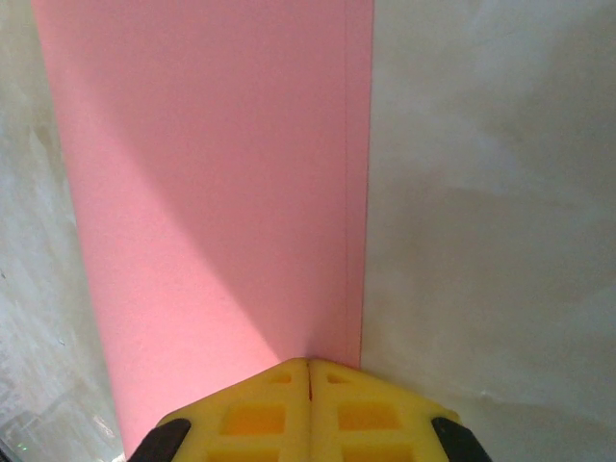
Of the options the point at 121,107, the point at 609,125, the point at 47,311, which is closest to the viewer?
the point at 609,125

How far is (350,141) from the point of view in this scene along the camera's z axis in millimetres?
65

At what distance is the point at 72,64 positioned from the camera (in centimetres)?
10.2

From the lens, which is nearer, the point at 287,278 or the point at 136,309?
the point at 287,278

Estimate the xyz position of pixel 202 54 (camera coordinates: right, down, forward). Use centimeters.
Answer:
(-2.1, -3.7, 7.6)

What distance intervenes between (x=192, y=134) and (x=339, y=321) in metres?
0.05

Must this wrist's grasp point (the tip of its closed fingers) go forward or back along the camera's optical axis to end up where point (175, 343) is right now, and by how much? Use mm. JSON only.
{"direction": "forward", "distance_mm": 26}

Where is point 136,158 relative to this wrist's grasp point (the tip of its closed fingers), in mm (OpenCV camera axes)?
(-46, -56, 6)

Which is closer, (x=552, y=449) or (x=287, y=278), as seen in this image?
(x=552, y=449)

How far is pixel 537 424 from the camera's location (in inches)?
2.47

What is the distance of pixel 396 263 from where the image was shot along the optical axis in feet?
0.22

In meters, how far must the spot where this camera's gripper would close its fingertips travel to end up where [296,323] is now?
0.02

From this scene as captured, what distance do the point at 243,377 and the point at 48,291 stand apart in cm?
11.4

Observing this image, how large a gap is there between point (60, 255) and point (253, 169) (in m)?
0.11

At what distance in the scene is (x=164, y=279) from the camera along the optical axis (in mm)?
111

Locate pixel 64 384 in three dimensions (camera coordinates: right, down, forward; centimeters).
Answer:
(-12.6, 7.7, 19.3)

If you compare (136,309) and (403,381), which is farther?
(136,309)

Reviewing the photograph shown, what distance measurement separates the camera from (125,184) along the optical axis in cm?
10.6

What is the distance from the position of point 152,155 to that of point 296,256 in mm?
47

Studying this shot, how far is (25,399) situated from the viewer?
0.25 meters

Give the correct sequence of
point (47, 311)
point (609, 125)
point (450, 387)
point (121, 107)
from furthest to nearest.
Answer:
point (47, 311), point (121, 107), point (450, 387), point (609, 125)

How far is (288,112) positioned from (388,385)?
0.06 metres

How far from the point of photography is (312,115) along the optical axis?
0.07 m

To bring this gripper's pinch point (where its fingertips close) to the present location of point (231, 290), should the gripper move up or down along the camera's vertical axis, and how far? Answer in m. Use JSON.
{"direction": "up", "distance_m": 0.021}

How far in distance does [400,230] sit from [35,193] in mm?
142

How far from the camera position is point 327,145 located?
0.07 meters

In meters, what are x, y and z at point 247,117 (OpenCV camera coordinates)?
(-0.012, -0.023, 0.075)
